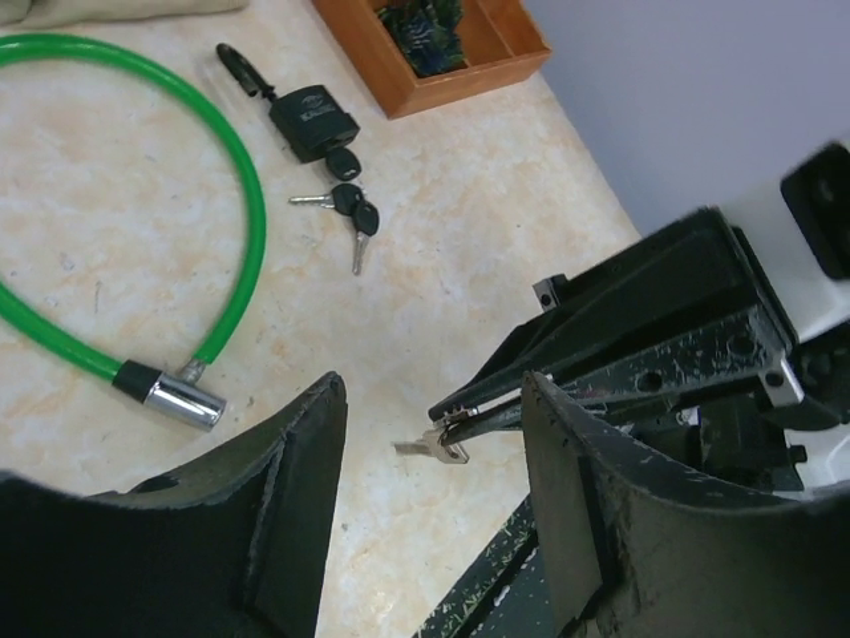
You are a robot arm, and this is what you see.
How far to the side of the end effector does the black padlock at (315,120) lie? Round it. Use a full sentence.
Measured left/right from the fingertips, the black padlock at (315,120) sits 4 in to the left.
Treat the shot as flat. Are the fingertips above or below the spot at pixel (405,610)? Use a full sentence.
In the shot, the fingertips are above the spot at pixel (405,610).
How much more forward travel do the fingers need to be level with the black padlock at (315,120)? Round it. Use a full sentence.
The forward distance from the fingertips along the approach axis to the black padlock at (315,120) is 12 in.
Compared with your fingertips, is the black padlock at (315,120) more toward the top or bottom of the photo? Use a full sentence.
The black padlock at (315,120) is nearer the top of the photo than the fingertips.
